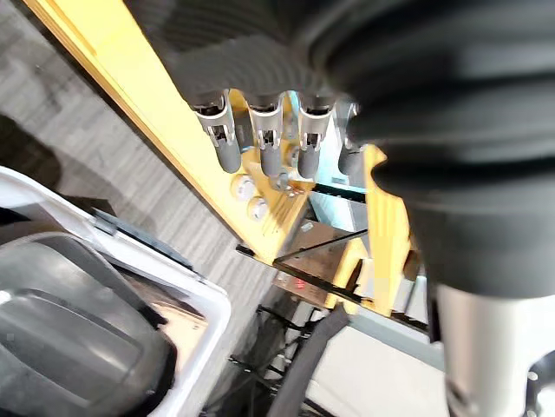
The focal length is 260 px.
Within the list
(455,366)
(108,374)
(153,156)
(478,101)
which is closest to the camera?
(478,101)

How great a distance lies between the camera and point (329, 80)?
0.06 meters

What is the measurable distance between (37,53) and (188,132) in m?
0.31

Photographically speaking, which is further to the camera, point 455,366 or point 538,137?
point 455,366

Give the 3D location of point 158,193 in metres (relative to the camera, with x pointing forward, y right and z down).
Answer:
(0.828, -0.403, -0.074)

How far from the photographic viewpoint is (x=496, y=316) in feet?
0.17

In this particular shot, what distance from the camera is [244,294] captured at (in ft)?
4.76

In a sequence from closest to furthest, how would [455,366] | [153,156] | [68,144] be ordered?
[455,366]
[68,144]
[153,156]

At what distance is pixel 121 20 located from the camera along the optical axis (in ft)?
1.53

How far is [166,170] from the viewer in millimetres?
825

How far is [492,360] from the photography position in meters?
0.06

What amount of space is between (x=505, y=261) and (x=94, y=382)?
372 millimetres

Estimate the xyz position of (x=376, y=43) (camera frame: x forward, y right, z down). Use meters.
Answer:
(0.047, 0.016, -0.031)

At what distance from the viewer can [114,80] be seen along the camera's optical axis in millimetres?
486

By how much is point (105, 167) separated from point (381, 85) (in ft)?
2.63

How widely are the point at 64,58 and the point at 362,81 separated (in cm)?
75.9

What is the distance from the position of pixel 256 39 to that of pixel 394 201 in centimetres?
38.4

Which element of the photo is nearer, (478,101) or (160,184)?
(478,101)

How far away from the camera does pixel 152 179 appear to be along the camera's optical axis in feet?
2.61

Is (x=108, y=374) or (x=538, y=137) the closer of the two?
(x=538, y=137)

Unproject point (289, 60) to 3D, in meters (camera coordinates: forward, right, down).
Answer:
(0.067, 0.001, -0.040)

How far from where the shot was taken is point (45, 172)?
58.3 cm

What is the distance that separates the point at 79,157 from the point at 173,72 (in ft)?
2.37
